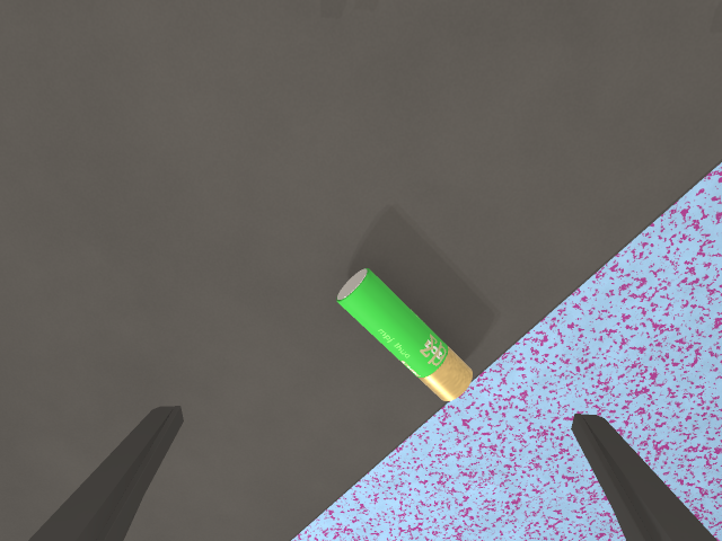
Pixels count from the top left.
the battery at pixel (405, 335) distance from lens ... 14.4 centimeters
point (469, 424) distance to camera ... 100.7 centimeters
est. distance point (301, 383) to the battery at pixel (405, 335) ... 4.9 centimeters
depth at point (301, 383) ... 17.0 centimeters
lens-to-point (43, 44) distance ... 13.1 centimeters
